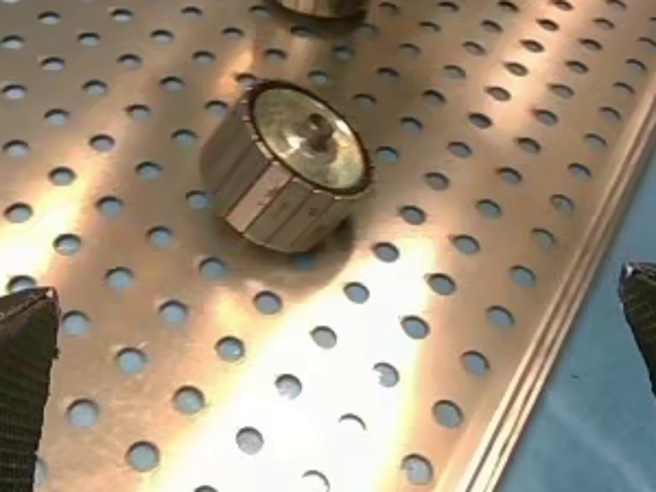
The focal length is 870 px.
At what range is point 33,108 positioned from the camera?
235 mm

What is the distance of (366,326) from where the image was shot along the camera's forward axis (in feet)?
0.705

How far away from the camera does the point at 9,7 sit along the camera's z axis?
25.9 cm

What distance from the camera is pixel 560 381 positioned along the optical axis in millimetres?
216

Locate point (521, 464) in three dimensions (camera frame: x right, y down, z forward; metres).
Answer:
(0.043, 0.049, 0.201)

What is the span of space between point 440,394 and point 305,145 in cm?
6.8

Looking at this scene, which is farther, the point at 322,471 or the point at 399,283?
the point at 399,283

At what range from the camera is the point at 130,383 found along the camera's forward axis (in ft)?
0.631

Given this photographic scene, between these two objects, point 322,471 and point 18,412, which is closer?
point 18,412

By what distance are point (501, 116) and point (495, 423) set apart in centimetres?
10.8

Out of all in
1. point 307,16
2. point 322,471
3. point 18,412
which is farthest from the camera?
point 307,16

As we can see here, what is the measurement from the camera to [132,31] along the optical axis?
26.4 centimetres

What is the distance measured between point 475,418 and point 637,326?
0.100 m

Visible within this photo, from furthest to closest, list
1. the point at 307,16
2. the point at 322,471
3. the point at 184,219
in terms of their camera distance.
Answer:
the point at 307,16, the point at 184,219, the point at 322,471

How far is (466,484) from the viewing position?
195mm

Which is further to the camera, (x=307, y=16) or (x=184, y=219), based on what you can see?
(x=307, y=16)

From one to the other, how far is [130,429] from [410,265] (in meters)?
0.084

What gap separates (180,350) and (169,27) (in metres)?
0.118

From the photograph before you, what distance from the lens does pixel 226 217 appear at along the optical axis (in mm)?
214

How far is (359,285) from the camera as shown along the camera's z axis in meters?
0.223

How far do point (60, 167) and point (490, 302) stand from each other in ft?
0.388

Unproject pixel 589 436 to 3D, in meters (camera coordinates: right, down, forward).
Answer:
(0.061, 0.044, 0.209)

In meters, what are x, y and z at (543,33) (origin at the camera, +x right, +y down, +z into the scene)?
(0.076, -0.075, 0.305)
